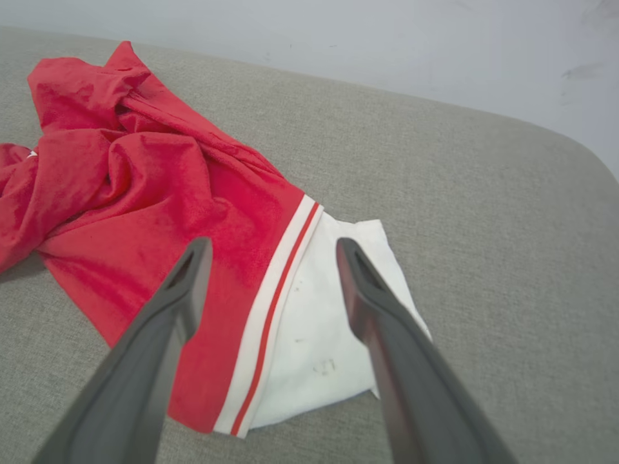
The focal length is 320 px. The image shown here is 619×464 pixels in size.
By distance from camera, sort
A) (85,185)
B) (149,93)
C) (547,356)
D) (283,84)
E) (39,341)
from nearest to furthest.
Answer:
1. (39,341)
2. (85,185)
3. (547,356)
4. (149,93)
5. (283,84)

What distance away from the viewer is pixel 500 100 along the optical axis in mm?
541

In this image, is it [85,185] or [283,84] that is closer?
[85,185]

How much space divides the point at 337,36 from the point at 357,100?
0.685 feet

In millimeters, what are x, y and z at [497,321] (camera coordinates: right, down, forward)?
(127, 61, 227)

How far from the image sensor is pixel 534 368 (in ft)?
0.702

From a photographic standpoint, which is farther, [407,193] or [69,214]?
[407,193]

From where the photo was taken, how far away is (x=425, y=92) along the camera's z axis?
550mm

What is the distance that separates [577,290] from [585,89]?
420 mm

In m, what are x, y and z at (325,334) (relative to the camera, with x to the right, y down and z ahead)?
(0.009, 0.061, 0.190)

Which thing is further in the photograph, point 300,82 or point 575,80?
point 575,80

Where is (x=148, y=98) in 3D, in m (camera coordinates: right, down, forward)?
(-0.142, -0.119, 0.261)

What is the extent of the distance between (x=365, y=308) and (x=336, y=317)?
4.59 inches

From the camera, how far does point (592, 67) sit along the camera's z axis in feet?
1.575

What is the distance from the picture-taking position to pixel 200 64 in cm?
37.7

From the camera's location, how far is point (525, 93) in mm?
527

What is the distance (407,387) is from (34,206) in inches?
8.53

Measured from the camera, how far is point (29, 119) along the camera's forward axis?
26.0 centimetres

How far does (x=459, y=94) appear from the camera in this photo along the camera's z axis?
544 millimetres

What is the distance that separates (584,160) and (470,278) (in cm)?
26.7

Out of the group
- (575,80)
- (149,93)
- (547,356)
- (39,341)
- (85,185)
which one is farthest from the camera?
(575,80)

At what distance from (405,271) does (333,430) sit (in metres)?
0.115

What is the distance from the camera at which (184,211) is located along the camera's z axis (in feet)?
0.692
